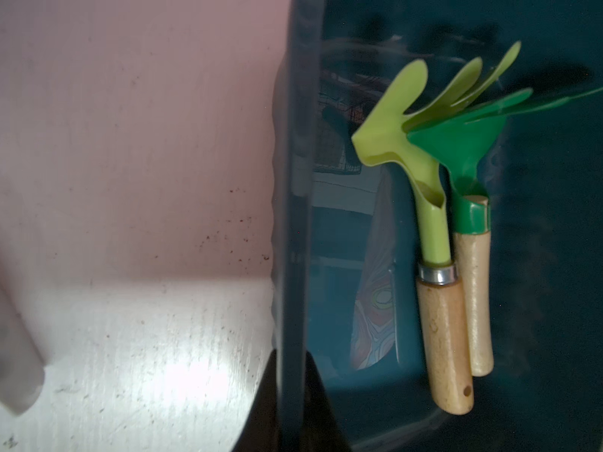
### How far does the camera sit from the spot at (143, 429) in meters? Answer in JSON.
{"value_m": 0.110}

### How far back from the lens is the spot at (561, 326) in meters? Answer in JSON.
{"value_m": 0.147}

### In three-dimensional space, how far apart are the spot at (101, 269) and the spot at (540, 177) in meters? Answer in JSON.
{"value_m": 0.218}

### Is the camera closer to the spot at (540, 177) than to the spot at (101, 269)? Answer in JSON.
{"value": false}

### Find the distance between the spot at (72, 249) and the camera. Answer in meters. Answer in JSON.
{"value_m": 0.086}

